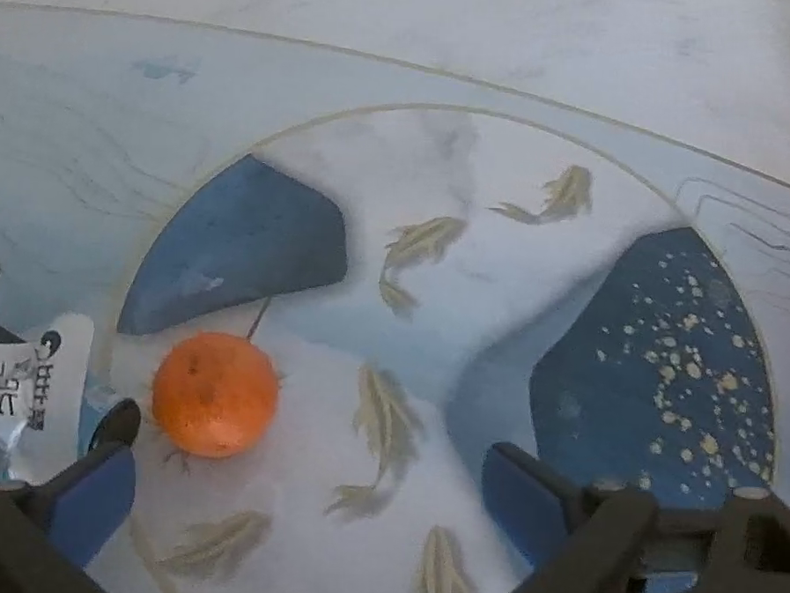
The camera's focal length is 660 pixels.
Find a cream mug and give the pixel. Cream mug not visible.
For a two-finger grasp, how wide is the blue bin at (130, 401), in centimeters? Blue bin not found.
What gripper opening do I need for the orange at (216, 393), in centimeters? 3.7 cm.
